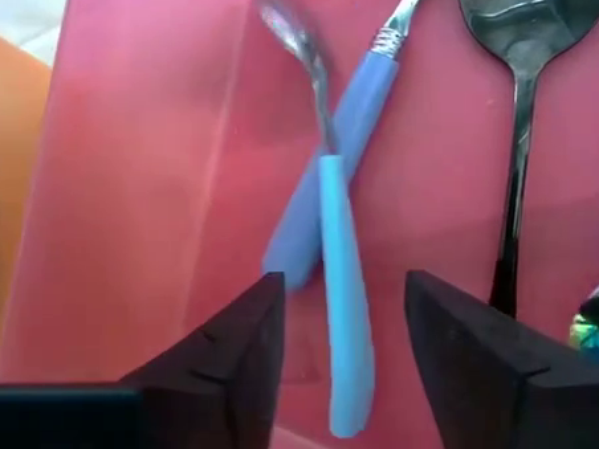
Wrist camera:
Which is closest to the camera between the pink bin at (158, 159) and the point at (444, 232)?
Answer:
The point at (444, 232)
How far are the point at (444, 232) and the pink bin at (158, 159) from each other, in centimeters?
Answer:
About 12.1cm
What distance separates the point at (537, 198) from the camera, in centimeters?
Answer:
About 13.2cm
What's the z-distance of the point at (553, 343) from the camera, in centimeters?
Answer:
About 6.7cm
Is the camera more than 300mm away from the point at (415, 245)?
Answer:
No
